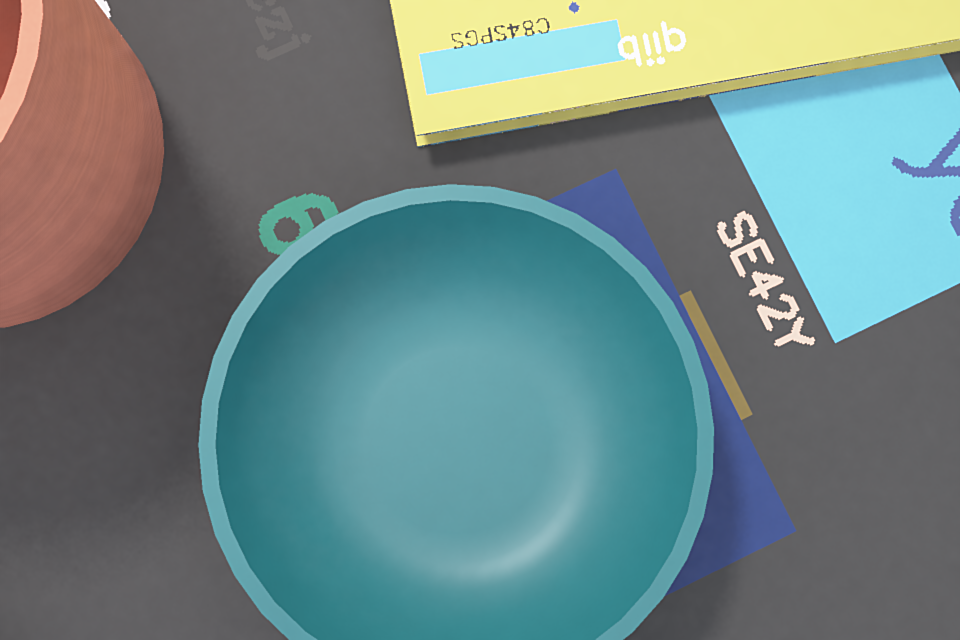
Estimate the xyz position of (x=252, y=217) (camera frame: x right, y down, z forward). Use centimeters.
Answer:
(-4.7, -2.1, 25.3)

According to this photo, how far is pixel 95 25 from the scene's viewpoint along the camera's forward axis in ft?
0.689

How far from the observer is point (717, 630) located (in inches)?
9.64

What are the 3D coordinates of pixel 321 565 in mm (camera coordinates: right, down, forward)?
(-30, 46, 233)

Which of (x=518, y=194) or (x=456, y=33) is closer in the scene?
(x=518, y=194)

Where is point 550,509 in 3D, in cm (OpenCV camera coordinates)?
(1.4, 3.7, 24.3)

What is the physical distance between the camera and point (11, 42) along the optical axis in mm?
252

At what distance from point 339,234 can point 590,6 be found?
7.2 centimetres

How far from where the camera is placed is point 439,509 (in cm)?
24.2

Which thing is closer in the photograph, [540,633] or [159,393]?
[540,633]

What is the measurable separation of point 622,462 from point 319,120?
9.3 centimetres

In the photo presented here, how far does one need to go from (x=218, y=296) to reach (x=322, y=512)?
0.049 meters

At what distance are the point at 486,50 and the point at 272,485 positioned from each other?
9.6 centimetres

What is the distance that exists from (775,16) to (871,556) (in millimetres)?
111

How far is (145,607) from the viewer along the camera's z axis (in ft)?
0.796

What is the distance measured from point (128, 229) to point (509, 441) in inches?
3.39

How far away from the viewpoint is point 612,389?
0.241 m

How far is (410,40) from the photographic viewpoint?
248 millimetres

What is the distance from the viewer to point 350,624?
22.6 centimetres

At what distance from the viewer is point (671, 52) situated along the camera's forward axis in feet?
0.818
